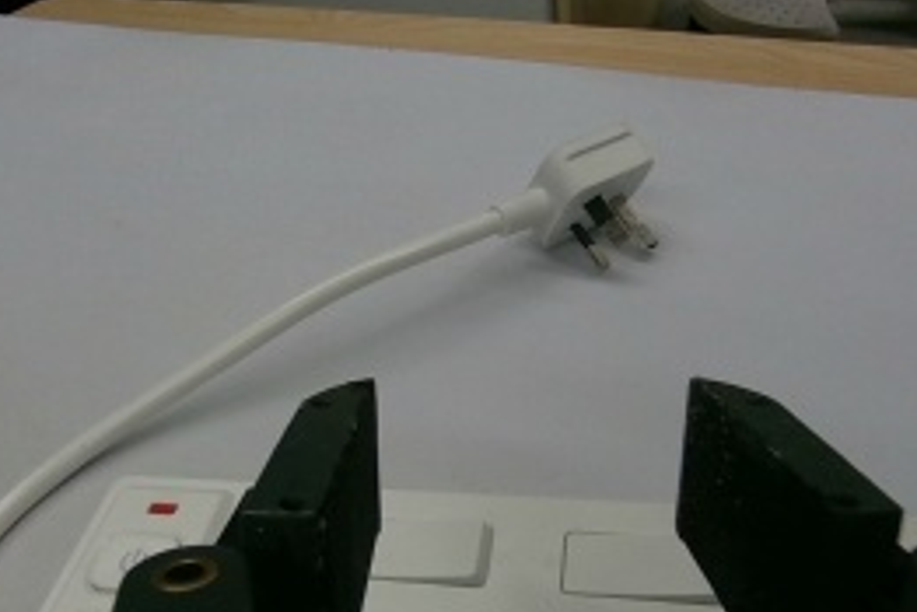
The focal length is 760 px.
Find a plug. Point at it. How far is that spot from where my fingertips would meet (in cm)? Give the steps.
Where the fingertips would meet: at (524, 431), depth ≈ 11.2 cm
Plug: at (593, 169), depth ≈ 23.1 cm
Ahead = object depth − fingertip depth = 23.1 − 11.2 = 11.9 cm
Right of the fingertips ≈ 3.0 cm
Down from the fingertips ≈ -7.3 cm
Distance = √(ahead² + right² + down²) = √(11.9² + 3.0² + (-7.3)²) = 14.3 cm
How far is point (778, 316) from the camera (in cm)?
22.3
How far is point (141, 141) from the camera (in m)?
0.359
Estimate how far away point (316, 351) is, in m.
0.237
